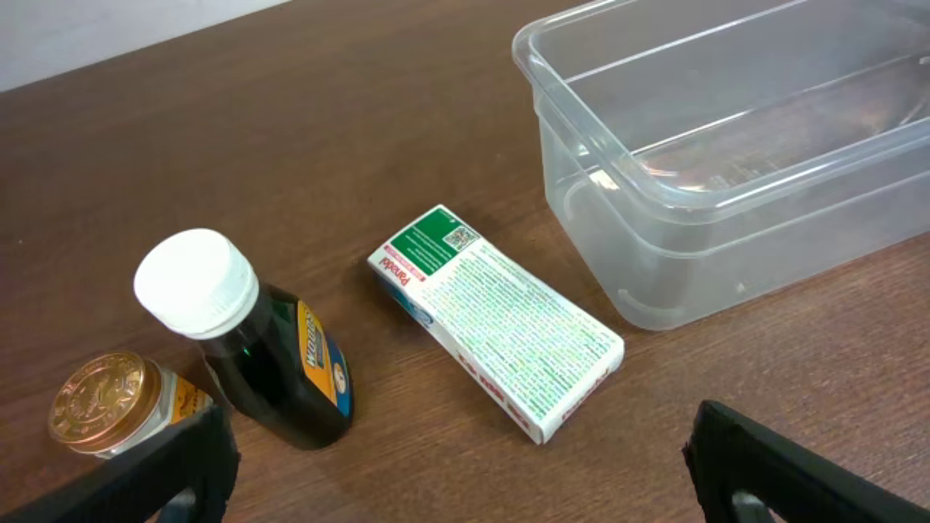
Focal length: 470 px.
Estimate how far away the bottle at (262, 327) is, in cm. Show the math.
Physical span ≈ 4.0 cm
Opposite edges: (212, 373), (295, 298)
Span in pixels = √((295 − 212)² + (373 − 298)²) = 112 px
Distance from the camera = focal length × physical span ÷ span in pixels = 470 × 4.0 ÷ 112 = 16.8 cm
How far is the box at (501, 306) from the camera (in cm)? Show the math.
Physical span ≈ 5.1 cm
Opposite edges: (452, 354), (532, 277)
Span in pixels = √((532 − 452)² + (354 − 277)²) = 111 px
Distance from the camera = focal length × physical span ÷ span in pixels = 470 × 5.1 ÷ 111 = 21.6 cm
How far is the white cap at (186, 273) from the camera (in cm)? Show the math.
Physical span ≈ 3.5 cm
Opposite edges: (158, 245), (237, 324)
Span in pixels = √((237 − 158)² + (324 − 245)²) = 112 px
Distance from the camera = focal length × physical span ÷ span in pixels = 470 × 3.5 ÷ 112 = 14.7 cm
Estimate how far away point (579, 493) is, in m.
0.187
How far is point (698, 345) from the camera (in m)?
0.217
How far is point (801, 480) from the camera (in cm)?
6.5
